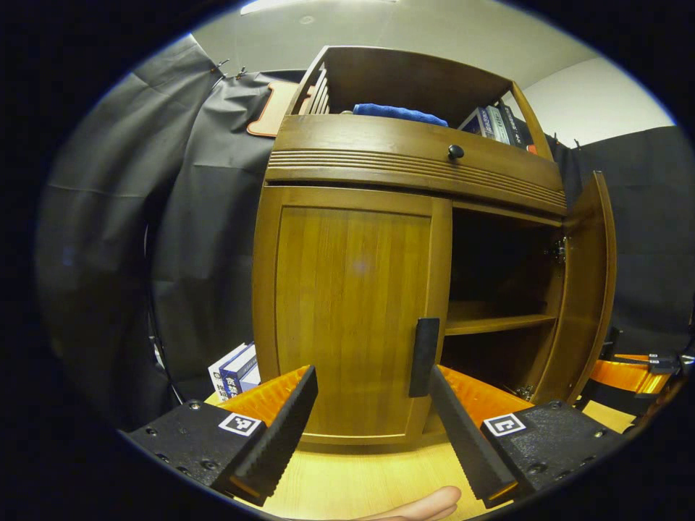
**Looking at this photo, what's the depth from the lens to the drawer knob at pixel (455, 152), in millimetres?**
About 274 millimetres

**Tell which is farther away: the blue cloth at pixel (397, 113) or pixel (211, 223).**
Pixel (211, 223)

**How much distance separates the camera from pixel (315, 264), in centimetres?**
About 29.0 centimetres

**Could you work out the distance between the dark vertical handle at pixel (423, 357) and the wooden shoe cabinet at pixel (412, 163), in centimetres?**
About 30.1 centimetres

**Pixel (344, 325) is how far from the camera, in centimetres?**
About 29.1 centimetres

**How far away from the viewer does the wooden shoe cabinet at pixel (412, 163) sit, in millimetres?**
About 285 millimetres

